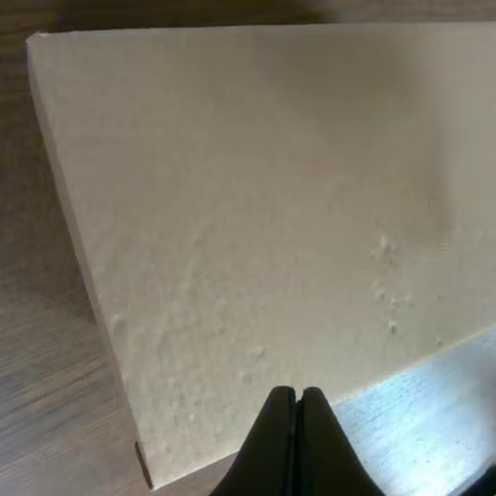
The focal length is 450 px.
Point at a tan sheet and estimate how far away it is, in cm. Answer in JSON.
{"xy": [291, 163], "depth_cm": 15.9}
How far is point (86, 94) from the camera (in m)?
0.126
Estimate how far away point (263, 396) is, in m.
0.161
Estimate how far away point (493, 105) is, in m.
0.205
